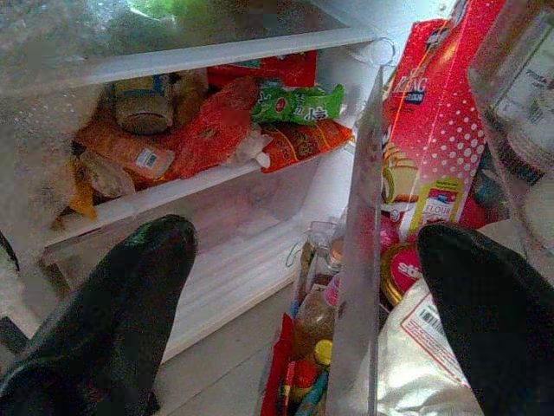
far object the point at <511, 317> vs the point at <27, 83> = The point at <27, 83>.
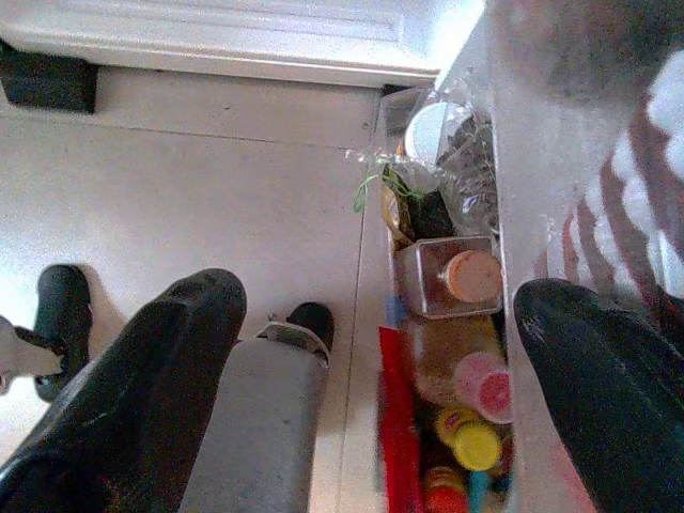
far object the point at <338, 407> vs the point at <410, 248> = The point at <338, 407>.
